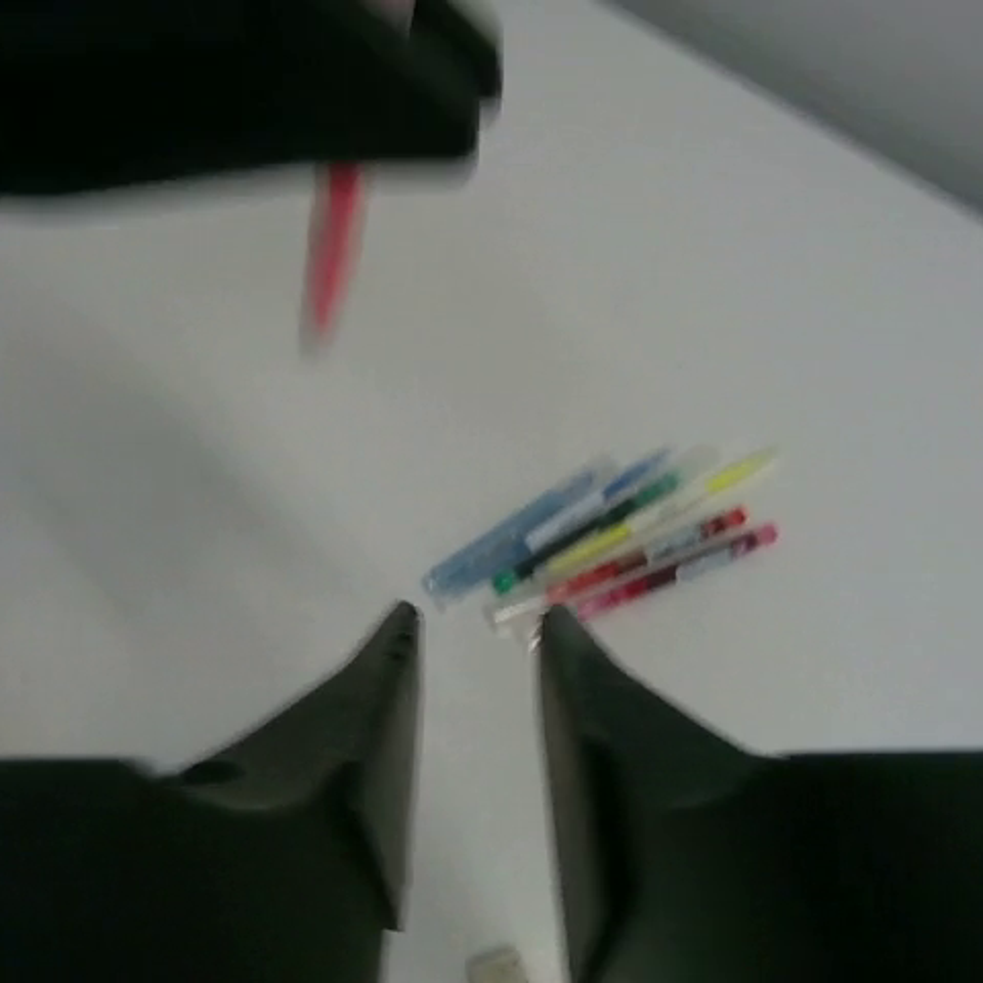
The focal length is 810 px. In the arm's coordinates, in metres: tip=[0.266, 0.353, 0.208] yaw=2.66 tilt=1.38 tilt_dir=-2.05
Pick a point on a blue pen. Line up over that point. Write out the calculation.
Blue pen: pixel (482, 558)
Going straight down, the gripper lands at: (498, 823)
Offset right in the picture ~ -0.006 m
Offset up in the picture ~ 0.123 m
Picture right, in the arm's axes = (cos(yaw), sin(yaw)) = (cos(2.66), sin(2.66)) = (-0.886, 0.463)
Picture up, in the arm's axes = (-sin(yaw), cos(yaw)) = (-0.463, -0.886)
Move = offset right * picture right + offset up * picture up = -0.006 * (-0.886, 0.463) + 0.123 * (-0.463, -0.886) = (-0.052, -0.112) m
New position = tip + move = (0.266, 0.353) + (-0.052, -0.112) = (0.214, 0.241) m
Length of the move = sqrt((-0.052)**2 + (-0.112)**2) = 0.123 m
Lined up to begin with (within 0.02 m)? 0.123 >= 0.02, so no
